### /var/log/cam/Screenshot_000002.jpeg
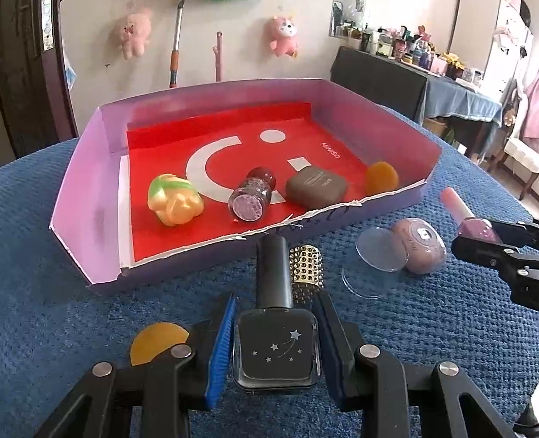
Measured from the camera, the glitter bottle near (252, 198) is 202 mm away.
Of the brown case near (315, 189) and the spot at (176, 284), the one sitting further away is the brown case near (315, 189).
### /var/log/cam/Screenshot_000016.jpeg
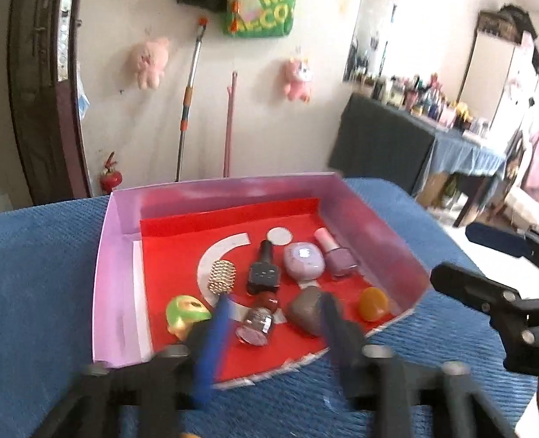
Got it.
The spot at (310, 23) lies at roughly 1151 mm from the camera.
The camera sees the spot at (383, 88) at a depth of 1388 mm.
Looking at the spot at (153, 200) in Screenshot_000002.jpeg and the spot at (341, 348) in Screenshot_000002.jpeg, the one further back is the spot at (153, 200) in Screenshot_000002.jpeg.
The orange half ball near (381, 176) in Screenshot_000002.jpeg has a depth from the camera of 240 mm.
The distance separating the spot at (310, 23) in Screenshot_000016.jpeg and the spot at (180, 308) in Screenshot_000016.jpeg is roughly 1496 mm.
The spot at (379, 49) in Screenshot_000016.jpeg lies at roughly 1374 mm from the camera.
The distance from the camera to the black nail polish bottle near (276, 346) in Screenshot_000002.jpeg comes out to 94 mm.
